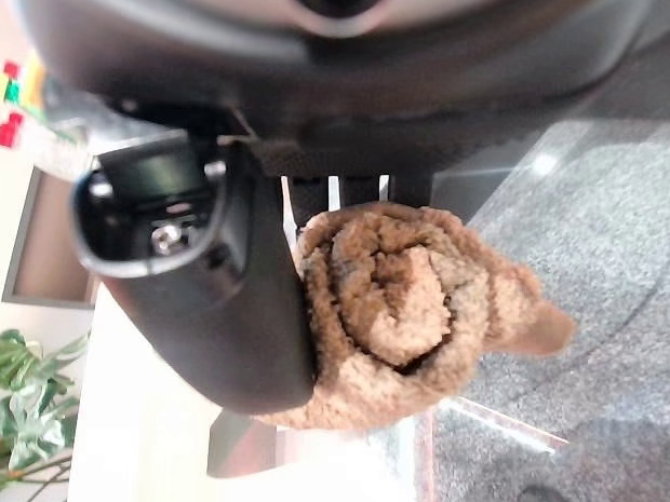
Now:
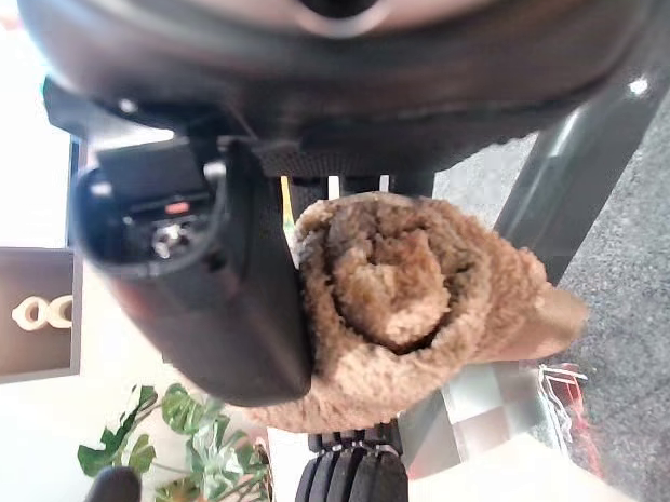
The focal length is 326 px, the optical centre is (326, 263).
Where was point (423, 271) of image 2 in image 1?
moved
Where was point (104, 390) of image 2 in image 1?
out of view
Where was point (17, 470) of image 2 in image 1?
out of view
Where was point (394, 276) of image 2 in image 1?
moved
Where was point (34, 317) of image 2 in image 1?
out of view
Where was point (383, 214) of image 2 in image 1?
moved
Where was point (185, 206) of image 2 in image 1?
moved
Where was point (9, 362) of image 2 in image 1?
out of view
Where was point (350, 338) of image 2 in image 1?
moved
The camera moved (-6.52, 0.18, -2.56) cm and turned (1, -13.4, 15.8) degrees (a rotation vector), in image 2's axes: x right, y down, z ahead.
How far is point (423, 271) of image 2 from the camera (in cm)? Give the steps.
Match in image 1: it moved, so can't triangulate
Depth ≈ 8.3 cm
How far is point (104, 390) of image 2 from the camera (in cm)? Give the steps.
Match in image 1: out of view, so can't triangulate
Depth ≈ 122.8 cm
